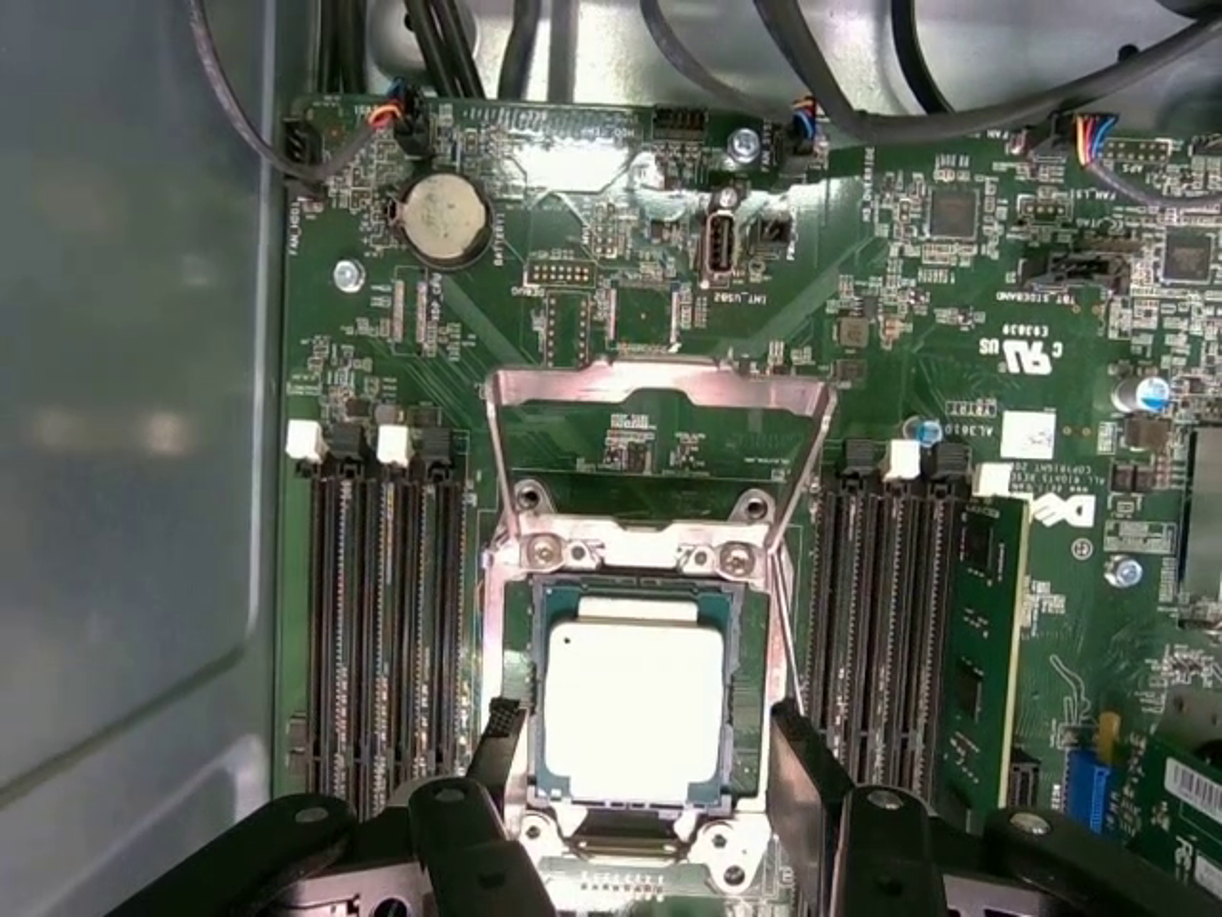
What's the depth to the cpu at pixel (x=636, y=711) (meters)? around 0.183 meters
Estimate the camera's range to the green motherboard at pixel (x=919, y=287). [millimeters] around 185 millimeters
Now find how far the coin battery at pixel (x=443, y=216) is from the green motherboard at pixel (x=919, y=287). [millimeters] around 116 millimeters
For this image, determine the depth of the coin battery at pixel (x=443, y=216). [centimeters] around 17.9 centimeters
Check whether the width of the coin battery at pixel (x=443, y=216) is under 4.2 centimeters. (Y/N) Y
